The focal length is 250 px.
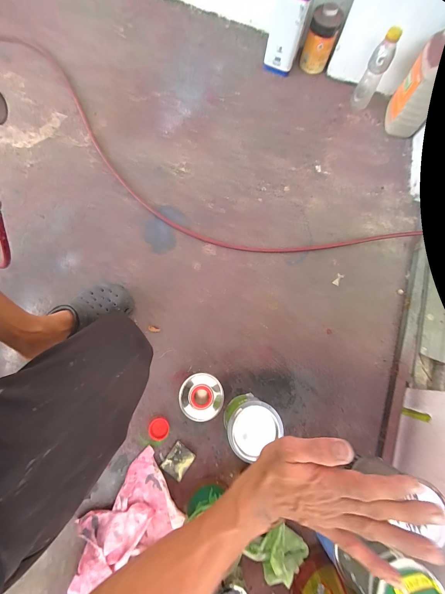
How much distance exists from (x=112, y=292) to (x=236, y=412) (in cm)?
40.9

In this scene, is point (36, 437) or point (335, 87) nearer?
point (36, 437)

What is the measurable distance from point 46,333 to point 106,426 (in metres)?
0.281

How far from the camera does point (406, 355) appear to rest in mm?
670

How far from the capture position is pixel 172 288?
27.19 inches

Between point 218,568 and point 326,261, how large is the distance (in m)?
0.711

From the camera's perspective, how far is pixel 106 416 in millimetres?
366

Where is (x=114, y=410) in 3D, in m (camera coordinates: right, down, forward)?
(-0.161, 0.168, 0.375)

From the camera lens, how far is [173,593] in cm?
24.0

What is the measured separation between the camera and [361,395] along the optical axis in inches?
26.27

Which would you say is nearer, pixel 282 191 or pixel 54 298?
pixel 54 298

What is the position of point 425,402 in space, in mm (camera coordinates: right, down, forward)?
(467, 242, 578)

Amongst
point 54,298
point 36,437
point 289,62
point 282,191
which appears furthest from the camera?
point 289,62

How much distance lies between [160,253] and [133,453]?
0.505m

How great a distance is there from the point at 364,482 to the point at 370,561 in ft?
0.263

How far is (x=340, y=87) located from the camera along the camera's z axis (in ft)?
3.362

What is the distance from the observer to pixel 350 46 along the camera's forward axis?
90.9 centimetres

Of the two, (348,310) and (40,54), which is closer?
(348,310)

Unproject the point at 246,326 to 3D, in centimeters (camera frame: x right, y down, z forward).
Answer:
(6.6, 8.2, 68.8)

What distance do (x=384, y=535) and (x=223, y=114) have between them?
1.127 metres

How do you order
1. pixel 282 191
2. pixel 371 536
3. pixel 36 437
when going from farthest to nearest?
pixel 282 191 → pixel 36 437 → pixel 371 536

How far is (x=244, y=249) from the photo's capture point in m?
0.746

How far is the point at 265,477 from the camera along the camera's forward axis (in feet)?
0.966
